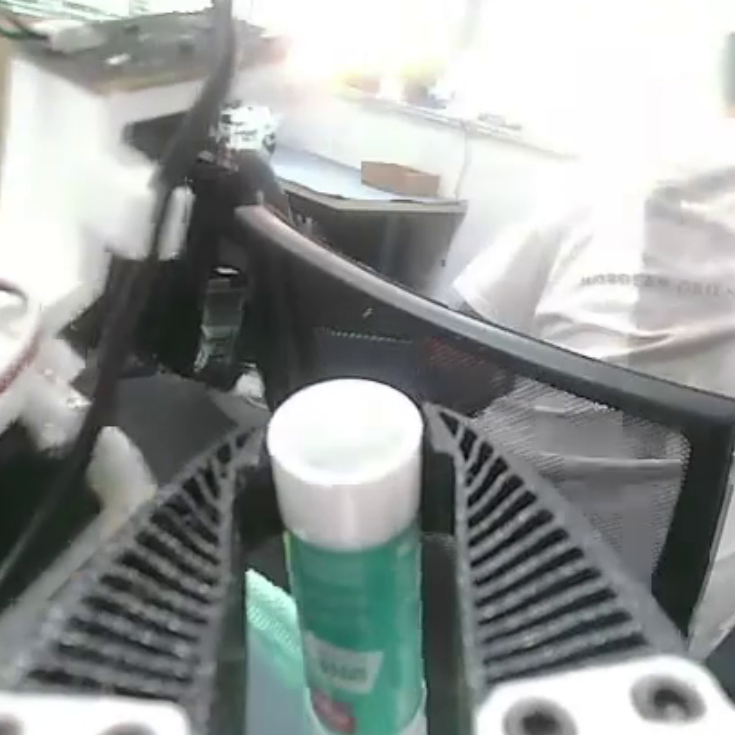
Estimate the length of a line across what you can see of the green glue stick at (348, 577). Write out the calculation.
Actual span ≈ 2.0 cm
Edge pixels: (291, 578), (419, 576)
Span in pixels = √((419 - 291)² + (578 - 576)²) = 128 px
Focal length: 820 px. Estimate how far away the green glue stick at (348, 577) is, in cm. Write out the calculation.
Distance from the camera = focal length × actual span / span in pixels = 820 × 2.0 / 128 = 12.8 cm
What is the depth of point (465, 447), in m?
0.126
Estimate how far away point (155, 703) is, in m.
0.077
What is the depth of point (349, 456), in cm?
11.7
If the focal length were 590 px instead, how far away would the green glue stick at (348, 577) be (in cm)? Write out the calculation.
Distance from the camera = focal length × actual span / span in pixels = 590 × 2.0 / 128 = 9.2 cm
